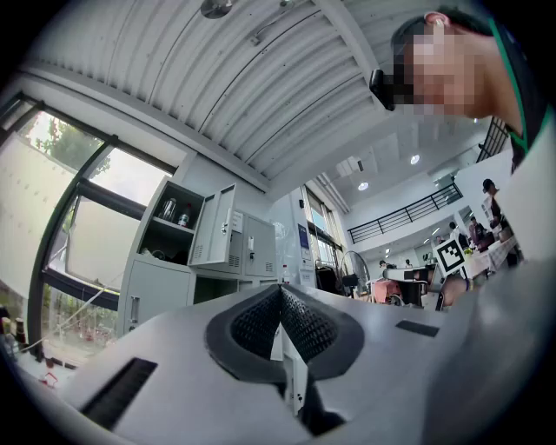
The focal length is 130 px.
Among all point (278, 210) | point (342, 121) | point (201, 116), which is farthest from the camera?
point (278, 210)

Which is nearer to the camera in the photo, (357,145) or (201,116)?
(201,116)

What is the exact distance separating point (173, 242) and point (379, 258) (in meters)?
7.072

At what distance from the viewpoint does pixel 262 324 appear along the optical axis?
0.079 meters

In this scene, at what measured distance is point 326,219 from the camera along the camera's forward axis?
5385 millimetres

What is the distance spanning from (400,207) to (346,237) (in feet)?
9.673

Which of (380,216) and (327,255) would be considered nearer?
(327,255)

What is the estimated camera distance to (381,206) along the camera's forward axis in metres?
5.343

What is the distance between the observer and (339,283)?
83.28 inches

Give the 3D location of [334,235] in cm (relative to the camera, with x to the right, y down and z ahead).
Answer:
(247.5, 62.6, 539.2)

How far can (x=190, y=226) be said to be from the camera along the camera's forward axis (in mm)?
821

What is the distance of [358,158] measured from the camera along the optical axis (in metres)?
4.168

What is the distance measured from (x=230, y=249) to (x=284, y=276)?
0.534 meters

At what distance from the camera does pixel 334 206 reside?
602.6 cm

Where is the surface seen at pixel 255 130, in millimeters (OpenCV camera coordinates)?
(-263, -1096, 1389)

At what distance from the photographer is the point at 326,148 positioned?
4.837 ft

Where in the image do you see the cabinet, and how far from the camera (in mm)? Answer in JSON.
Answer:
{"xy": [217, 247], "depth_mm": 534}

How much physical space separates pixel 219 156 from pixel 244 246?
124.3cm
